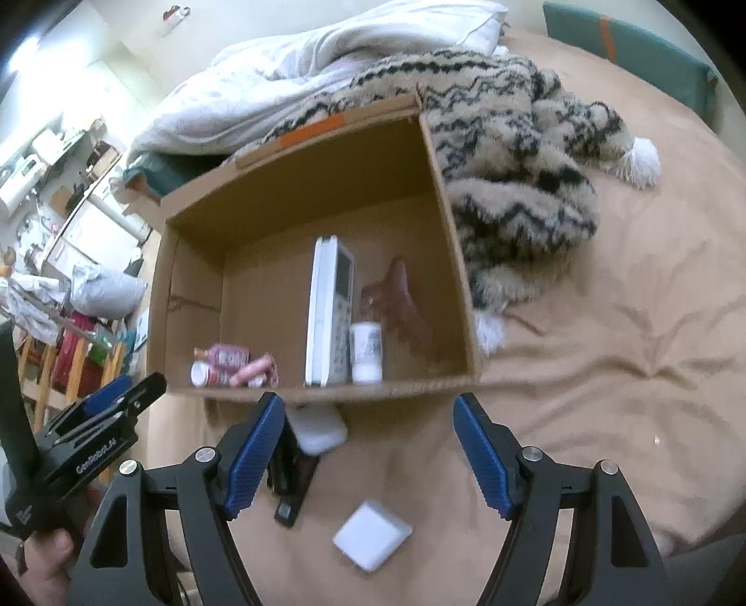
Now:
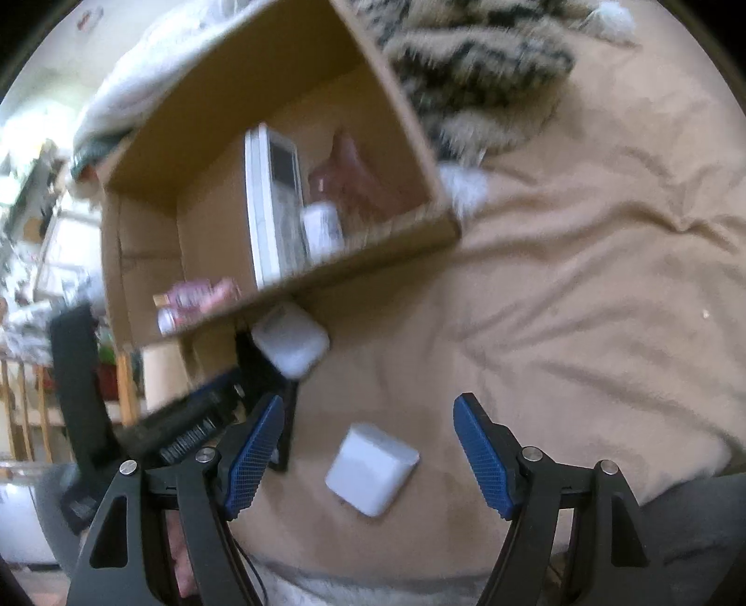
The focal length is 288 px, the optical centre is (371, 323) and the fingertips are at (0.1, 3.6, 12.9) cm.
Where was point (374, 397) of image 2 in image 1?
[382, 482]
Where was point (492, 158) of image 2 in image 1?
[511, 307]
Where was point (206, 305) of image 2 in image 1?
[243, 372]
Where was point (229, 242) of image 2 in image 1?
[273, 320]
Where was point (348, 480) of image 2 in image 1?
[352, 541]
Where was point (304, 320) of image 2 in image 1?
[331, 411]
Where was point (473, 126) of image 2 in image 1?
[503, 280]
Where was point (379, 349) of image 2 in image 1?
[391, 447]
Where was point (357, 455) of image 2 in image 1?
[363, 523]
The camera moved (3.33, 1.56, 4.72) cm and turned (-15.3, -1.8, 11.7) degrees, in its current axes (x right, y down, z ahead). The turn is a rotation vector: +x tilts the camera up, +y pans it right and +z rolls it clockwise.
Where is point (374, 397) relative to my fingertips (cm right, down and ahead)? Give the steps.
Same point in image 1: (382, 482)
Lens distortion: too large to triangulate
Depth by eye: about 17.3 cm
Right of the camera = (x - centre x) * depth / focal length = (374 - 371) * 17.3 / 288 = 0.2 cm
Down from the camera = (y - centre y) * depth / focal length = (397 - 323) * 17.3 / 288 = 4.4 cm
From the fingertips = (right, down, depth) - fingertips = (0.2, 4.4, 17.3) - (0.1, 3.6, 12.9) = (0.1, 0.8, 4.4) cm
Is that point where the fingertips would close? no
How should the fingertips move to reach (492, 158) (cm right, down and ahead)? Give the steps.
Same point in image 1: (511, 307)
Lens distortion: too large to triangulate
Depth by eye: about 15.5 cm
Right of the camera: about 8.0 cm
Down from the camera: about -10.9 cm
From the fingertips = (right, down, depth) - fingertips = (8.0, -10.9, 15.5) - (0.1, 3.6, 12.9) = (7.9, -14.5, 2.6) cm
Is that point where the fingertips would close? no
